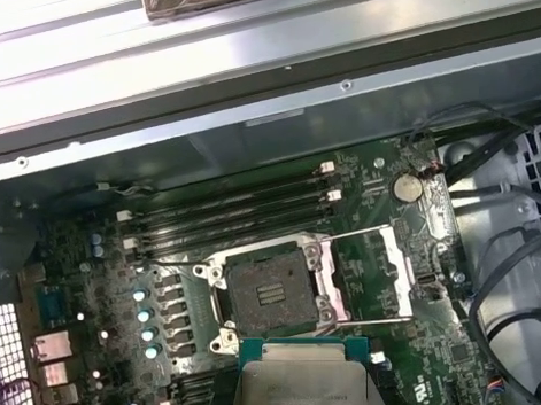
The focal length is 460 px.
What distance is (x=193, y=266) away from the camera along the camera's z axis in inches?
13.03

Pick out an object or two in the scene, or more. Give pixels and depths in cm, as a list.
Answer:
- cpu cover [373, 271]: 32.7 cm

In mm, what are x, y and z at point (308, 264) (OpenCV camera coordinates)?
(27, 44, 324)

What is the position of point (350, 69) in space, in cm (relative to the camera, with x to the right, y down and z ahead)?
(3.3, -5.5, 18.9)

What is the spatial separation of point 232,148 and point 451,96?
0.434 feet

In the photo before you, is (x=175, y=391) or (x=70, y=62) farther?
(x=70, y=62)

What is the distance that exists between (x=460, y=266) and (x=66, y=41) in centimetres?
35.6

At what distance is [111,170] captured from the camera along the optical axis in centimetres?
27.1

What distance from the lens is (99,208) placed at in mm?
338

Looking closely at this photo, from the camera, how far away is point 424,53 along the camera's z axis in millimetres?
188

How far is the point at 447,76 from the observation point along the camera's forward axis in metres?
0.196

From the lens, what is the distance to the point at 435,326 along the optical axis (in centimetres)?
32.1

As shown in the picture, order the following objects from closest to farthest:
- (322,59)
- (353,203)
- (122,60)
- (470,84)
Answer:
1. (322,59)
2. (470,84)
3. (353,203)
4. (122,60)

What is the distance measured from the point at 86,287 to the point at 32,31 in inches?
8.50

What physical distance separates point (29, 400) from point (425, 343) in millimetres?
268

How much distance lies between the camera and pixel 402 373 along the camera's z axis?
0.318 m

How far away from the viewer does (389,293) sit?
1.065ft

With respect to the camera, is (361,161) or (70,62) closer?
(361,161)
